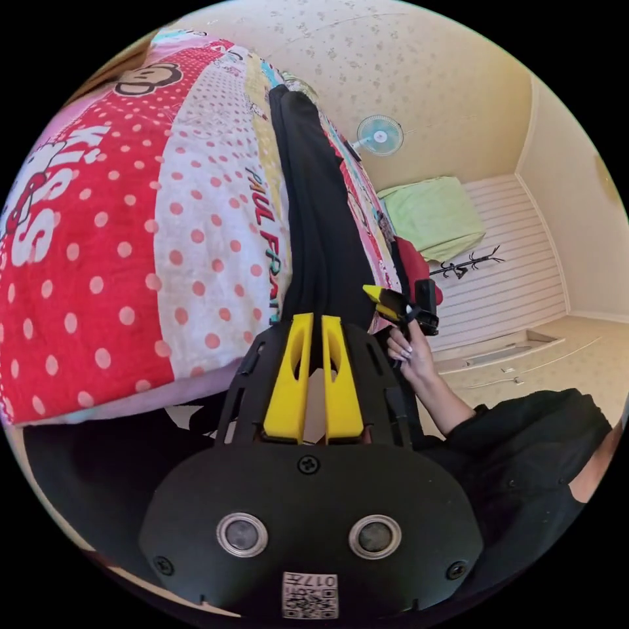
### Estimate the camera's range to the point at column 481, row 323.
174 cm or so.

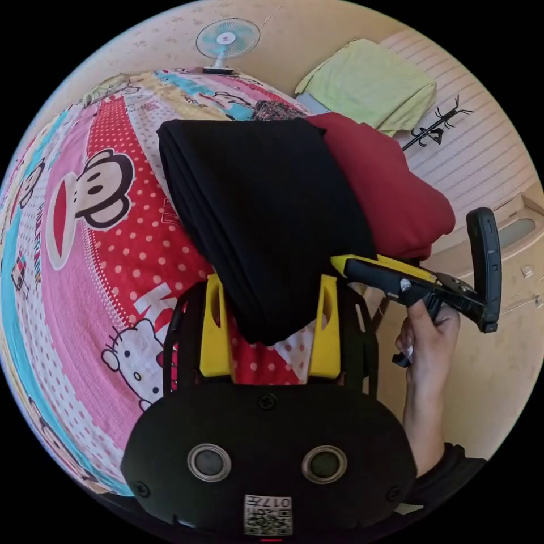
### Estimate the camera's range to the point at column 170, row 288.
10 cm or so.

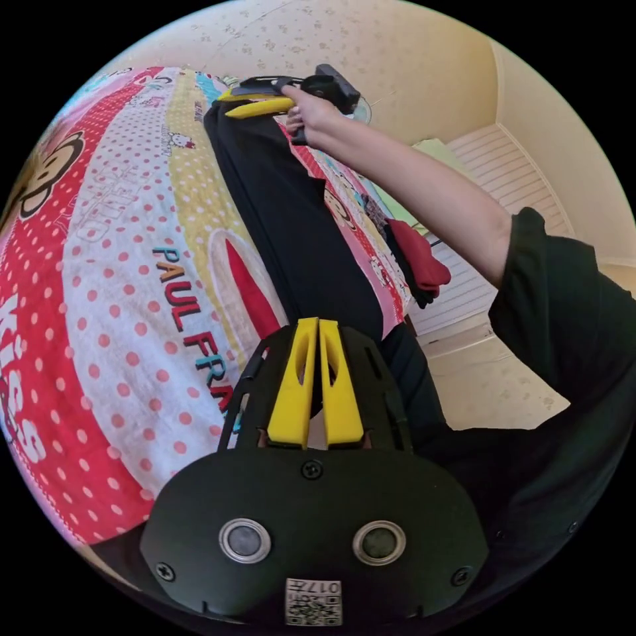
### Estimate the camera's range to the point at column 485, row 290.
166 cm or so.

